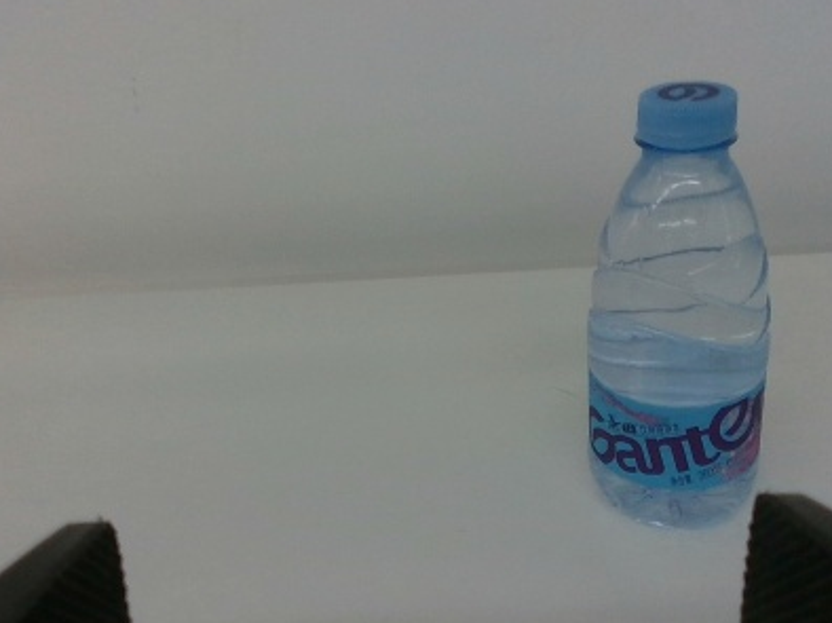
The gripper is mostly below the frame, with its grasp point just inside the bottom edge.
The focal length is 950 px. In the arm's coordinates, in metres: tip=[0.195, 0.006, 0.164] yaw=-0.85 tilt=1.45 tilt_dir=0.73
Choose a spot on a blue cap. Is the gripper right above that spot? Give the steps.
Blue cap: pixel (687, 110)
Where the gripper would land: below the picture
Error right in the picture ≈ 0.084 m
Error up in the picture ≈ 0.217 m
Picture right, in the arm's axes = (cos(yaw), sin(yaw)) = (cos(-0.85), sin(-0.85)) = (0.660, -0.751)
Picture up, in the arm's axes = (-sin(yaw), cos(yaw)) = (0.751, 0.660)
Move = error right × picture right + error up × picture up = 0.084 × (0.660, -0.751) + 0.217 × (0.751, 0.660) = (0.218, 0.080) m
Goal = tip + move = (0.195, 0.006) + (0.218, 0.080) = (0.413, 0.086) m
Distance to move = √(0.218² + 0.080²) = 0.232 m
Lined up (within 0.02 m)? 0.232 ≥ 0.02, so no
